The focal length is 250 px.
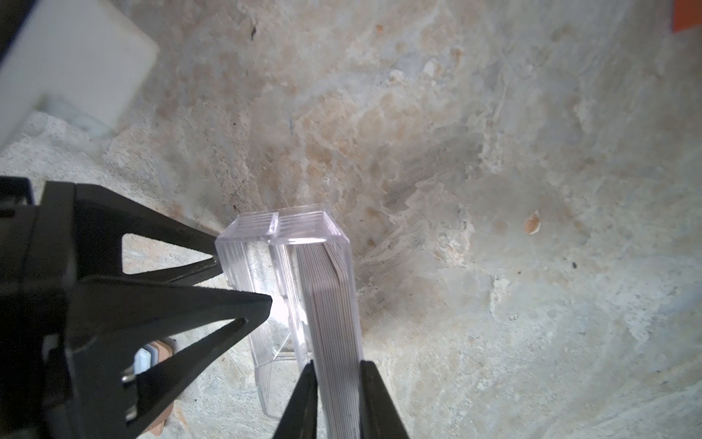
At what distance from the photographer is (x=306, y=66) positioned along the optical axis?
131 millimetres

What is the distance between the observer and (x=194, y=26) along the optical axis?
135mm

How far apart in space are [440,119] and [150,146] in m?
0.177

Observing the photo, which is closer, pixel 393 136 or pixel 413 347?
pixel 393 136

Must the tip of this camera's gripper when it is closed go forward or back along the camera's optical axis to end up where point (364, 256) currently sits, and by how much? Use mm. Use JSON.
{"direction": "forward", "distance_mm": 61}

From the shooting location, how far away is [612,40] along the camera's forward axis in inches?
4.25

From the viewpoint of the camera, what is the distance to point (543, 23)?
11.0 centimetres

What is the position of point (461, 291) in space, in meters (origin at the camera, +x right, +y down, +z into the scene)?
(0.075, 0.031, 0.151)

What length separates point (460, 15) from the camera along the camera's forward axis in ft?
0.375

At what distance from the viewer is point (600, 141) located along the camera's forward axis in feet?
0.389

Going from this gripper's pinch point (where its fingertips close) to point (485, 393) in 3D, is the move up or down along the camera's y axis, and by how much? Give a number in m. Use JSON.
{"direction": "down", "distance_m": 0.050}

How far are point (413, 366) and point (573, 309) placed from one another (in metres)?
0.100

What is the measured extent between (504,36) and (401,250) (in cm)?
10.9

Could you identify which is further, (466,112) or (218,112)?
(218,112)

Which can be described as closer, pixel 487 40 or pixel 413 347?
pixel 487 40

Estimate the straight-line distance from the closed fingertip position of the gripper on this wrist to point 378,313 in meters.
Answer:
0.076

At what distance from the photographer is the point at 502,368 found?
16.1 centimetres

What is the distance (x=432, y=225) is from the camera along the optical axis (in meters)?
0.143

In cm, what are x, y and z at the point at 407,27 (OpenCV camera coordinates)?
(3.3, -9.5, 11.9)

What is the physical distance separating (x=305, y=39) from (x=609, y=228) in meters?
0.183

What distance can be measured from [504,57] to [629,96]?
57 millimetres

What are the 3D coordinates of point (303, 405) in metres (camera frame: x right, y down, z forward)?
(-0.010, 0.044, 0.069)

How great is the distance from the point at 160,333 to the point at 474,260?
15.7 cm

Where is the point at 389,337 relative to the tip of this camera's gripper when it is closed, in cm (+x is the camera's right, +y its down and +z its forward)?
(3.6, 1.4, 7.5)

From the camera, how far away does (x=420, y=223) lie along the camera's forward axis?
144 mm
